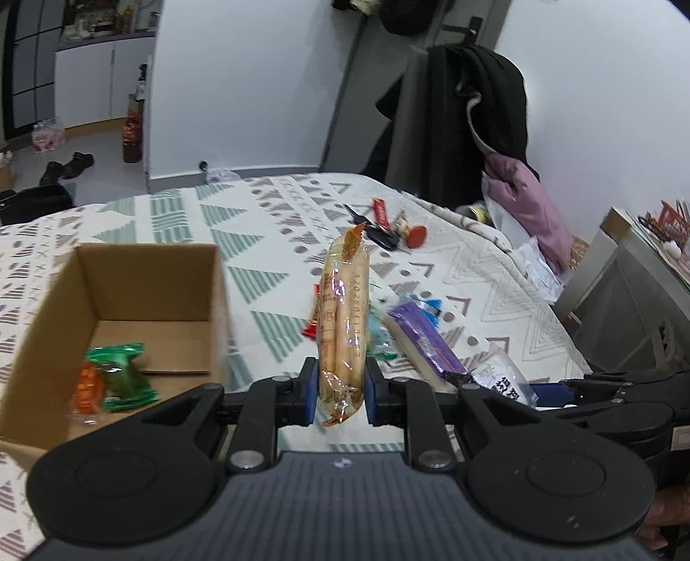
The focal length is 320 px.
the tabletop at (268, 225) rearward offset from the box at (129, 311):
8 inches.
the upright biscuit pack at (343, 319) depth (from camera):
6 inches.
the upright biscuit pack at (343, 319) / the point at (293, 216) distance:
15 inches.
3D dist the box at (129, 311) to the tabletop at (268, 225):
10 inches.
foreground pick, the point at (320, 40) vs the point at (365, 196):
The point at (365, 196).
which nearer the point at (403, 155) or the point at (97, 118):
The point at (403, 155).
